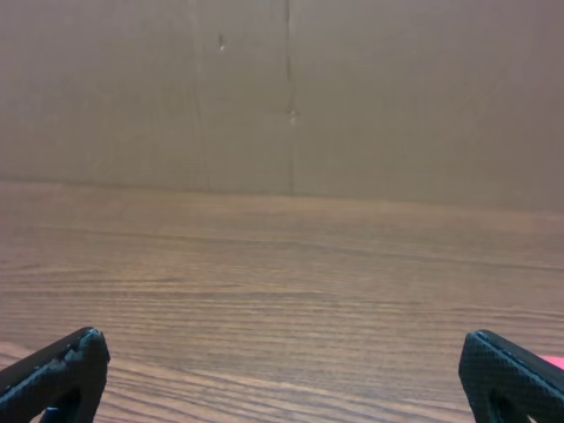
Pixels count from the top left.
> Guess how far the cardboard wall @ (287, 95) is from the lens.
57.7 centimetres
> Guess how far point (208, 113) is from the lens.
61.2 centimetres
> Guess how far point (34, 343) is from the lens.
35.1 centimetres
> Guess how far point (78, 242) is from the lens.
51.9 centimetres
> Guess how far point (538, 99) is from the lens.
51.4 centimetres
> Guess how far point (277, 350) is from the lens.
33.7 centimetres
